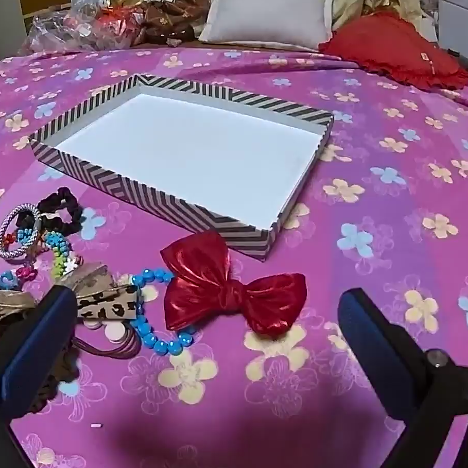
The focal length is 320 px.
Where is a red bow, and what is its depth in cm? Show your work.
Pixel: (203, 289)
Edge pixels: (173, 279), (306, 288)
Size in the image = sqrt((306 - 173)**2 + (288 - 279)**2) = 133 px
Actual size ~ 9.5 cm
Depth = focal length * actual size / size in the image = 320 * 9.5 / 133 = 22.9 cm
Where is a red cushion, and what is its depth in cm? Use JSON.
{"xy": [383, 42], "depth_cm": 61.7}
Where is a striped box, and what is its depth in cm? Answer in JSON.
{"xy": [243, 238], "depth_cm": 24.0}
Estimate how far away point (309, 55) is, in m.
0.62
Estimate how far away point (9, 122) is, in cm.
47.1
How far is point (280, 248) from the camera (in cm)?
25.7
